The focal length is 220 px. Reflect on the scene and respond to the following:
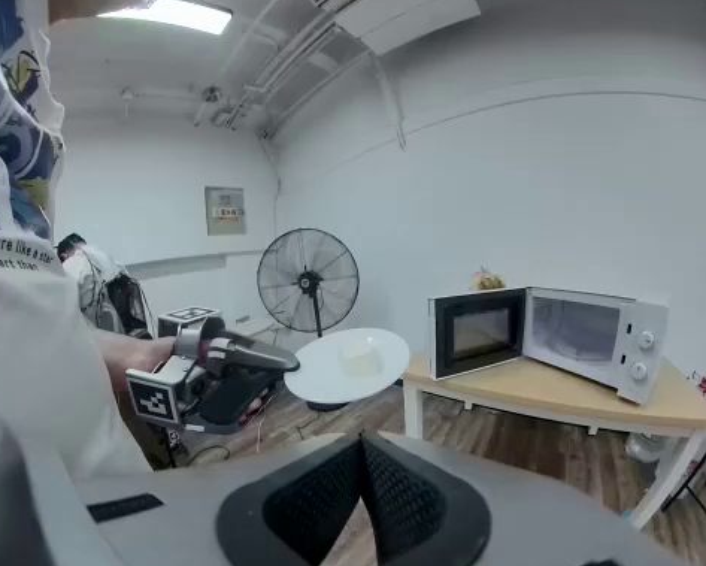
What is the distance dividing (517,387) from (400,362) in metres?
0.509

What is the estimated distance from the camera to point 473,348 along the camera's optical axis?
1.984 ft

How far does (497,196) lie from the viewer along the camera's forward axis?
1.216 metres

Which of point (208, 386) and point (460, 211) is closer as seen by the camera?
point (208, 386)

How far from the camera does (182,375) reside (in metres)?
0.175

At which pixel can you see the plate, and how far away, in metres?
(350, 362), 0.234 metres

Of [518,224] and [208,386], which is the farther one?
[518,224]

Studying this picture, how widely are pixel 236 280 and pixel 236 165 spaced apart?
1.380 meters

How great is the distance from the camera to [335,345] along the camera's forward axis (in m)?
0.279

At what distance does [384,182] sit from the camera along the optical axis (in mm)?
1773

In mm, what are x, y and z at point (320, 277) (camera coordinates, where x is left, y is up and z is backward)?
(251, 48, -1725)

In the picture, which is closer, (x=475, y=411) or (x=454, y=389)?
(x=454, y=389)

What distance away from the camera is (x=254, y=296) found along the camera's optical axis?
8.452 feet

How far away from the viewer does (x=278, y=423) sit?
1483 mm

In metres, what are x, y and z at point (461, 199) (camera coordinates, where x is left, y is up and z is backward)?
(-0.702, 0.564, -1.375)

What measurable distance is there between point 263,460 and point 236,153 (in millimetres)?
3206

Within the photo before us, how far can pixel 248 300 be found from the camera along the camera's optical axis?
2.523m

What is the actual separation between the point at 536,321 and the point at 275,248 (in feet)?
5.170
